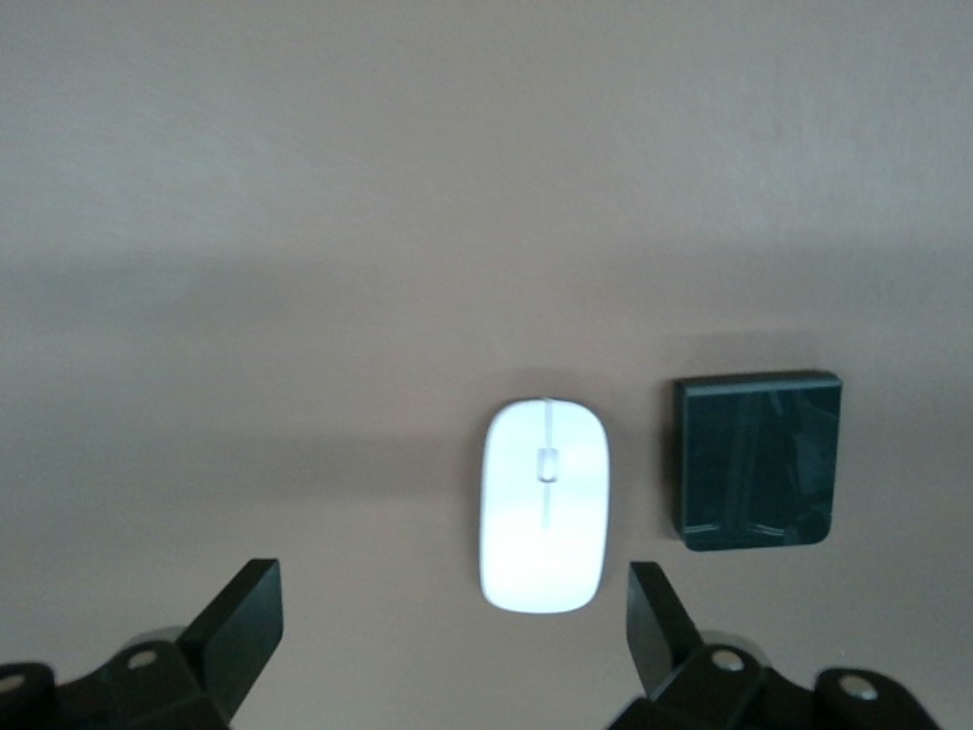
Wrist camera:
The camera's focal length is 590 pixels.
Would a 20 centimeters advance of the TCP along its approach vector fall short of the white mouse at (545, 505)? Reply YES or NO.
NO.
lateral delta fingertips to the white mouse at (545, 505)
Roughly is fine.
3 centimeters to the right.
